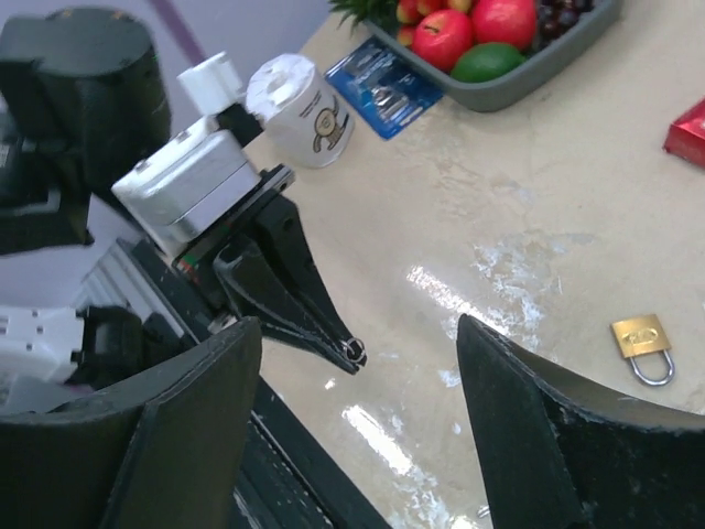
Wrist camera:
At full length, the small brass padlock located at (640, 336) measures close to 58 millimeters.
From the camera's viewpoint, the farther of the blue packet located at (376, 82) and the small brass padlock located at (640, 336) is the blue packet.
